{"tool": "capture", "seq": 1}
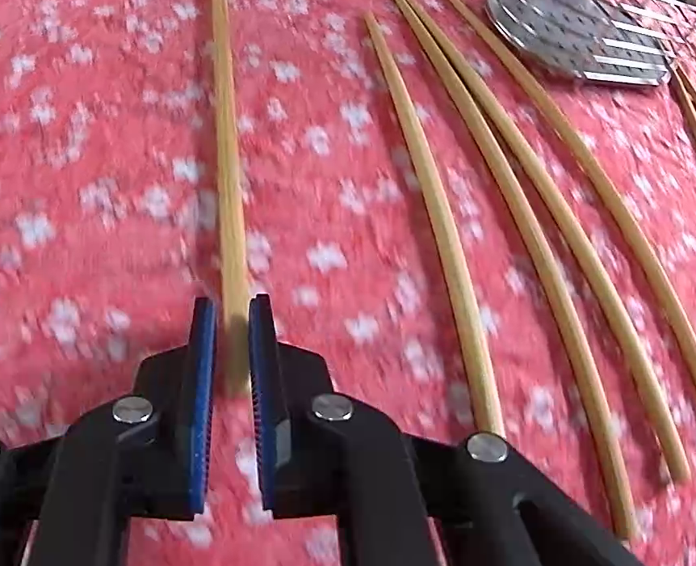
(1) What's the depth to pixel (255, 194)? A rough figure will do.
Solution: 152 mm
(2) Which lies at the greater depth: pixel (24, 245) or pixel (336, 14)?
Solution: pixel (336, 14)
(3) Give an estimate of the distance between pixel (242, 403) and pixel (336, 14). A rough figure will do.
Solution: 178 mm
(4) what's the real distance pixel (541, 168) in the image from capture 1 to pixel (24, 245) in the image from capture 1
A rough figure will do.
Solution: 182 mm
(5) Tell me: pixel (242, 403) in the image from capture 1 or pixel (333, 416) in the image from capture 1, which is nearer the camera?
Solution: pixel (333, 416) in the image from capture 1
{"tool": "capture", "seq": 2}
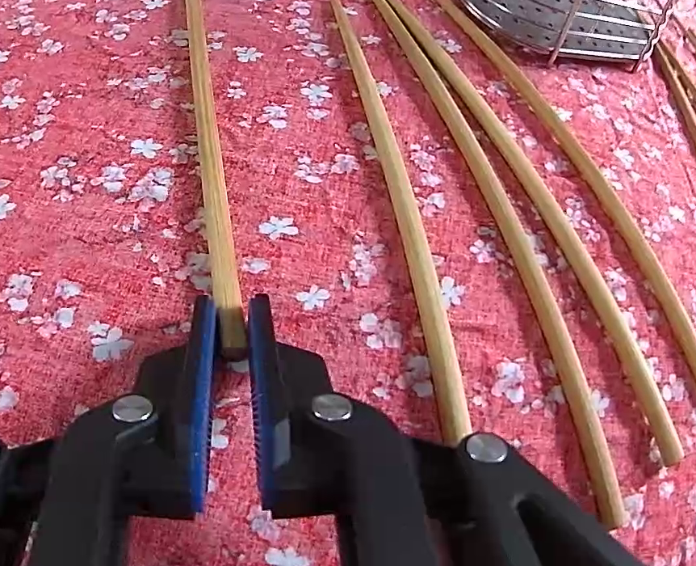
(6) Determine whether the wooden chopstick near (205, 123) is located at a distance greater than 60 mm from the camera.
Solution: yes
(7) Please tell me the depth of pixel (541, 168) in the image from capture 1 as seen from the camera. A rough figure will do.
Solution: 179 mm
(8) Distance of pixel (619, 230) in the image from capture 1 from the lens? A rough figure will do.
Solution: 180 mm
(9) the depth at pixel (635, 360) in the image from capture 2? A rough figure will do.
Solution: 137 mm
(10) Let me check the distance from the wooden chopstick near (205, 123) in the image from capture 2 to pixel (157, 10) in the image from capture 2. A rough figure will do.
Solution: 84 mm
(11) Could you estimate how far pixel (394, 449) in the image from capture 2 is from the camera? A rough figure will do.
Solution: 75 mm
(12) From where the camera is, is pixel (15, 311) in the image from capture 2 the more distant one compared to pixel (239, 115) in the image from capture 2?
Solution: no
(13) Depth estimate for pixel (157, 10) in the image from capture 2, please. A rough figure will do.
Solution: 185 mm
